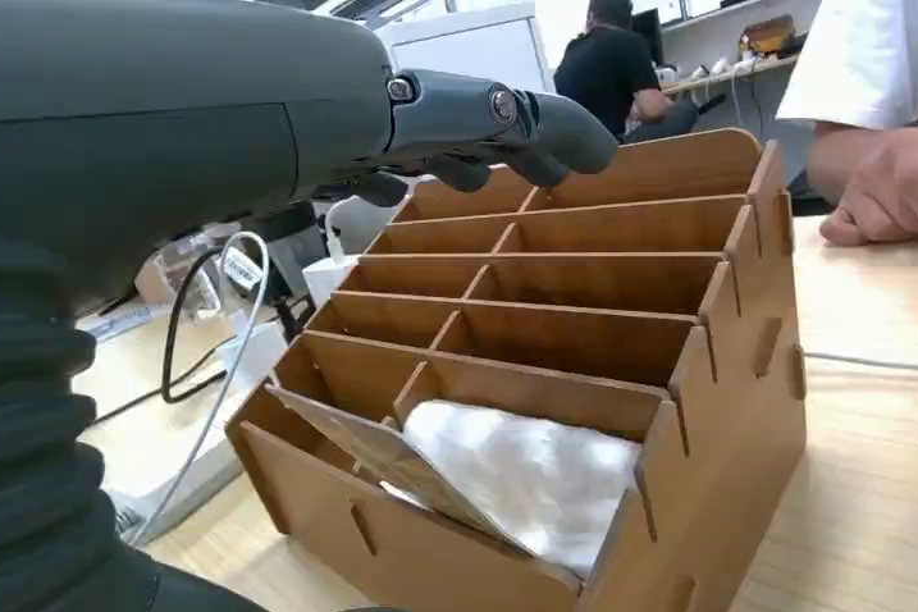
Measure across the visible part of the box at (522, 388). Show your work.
Actual span ≈ 25.2 cm
Edges: (239, 412), (802, 365)
Apparent span = √((802 − 239)² + (412 − 365)²) = 565 px
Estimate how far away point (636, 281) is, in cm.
19.8
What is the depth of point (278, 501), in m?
0.273
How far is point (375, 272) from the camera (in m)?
0.301
